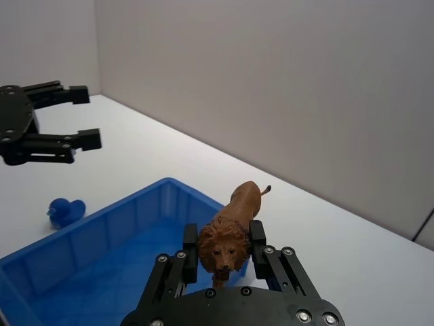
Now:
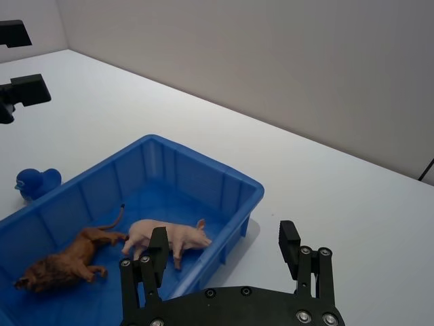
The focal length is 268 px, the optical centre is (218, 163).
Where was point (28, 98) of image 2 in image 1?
[86, 145]
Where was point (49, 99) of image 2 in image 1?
[100, 146]
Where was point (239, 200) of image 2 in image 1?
hidden
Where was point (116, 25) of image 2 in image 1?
[146, 79]
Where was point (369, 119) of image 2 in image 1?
[365, 180]
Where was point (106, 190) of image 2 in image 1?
[126, 223]
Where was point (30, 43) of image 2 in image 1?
[88, 101]
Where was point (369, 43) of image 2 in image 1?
[364, 115]
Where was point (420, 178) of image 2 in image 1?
[413, 239]
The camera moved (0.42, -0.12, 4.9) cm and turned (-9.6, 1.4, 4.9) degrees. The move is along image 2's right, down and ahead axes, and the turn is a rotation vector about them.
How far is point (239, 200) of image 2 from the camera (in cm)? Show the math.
Same point in image 1: hidden, so can't triangulate
Estimated depth: about 31.8 cm
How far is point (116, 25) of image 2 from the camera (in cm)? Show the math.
Same point in image 1: (146, 79)
Lens distortion: small
With the camera's turn undone = (146, 79) rotated by (9.6, -1.4, -4.9) degrees = (124, 33)
Shift in x = 124 - 116 = 8 px, too small to triangulate
Estimated depth: about 64.5 cm
